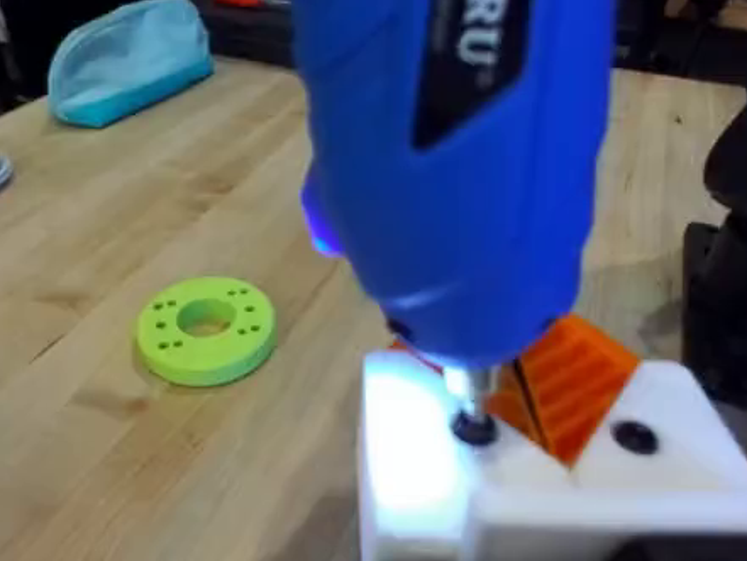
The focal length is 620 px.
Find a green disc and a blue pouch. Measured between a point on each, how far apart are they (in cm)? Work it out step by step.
Green disc: at (205, 324), depth ~ 41.6 cm
Blue pouch: at (132, 56), depth ~ 68.3 cm
Gap in the image plane ~ 30.7 cm
Depth gap = 68.3 - 41.6 = 26.7 cm
Distance = sqrt(gap in the image plane**2 + depth gap**2) = sqrt(30.7**2 + 26.7**2) = 40.7 cm
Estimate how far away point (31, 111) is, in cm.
69.0
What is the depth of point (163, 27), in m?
0.71
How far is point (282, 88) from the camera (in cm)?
75.6
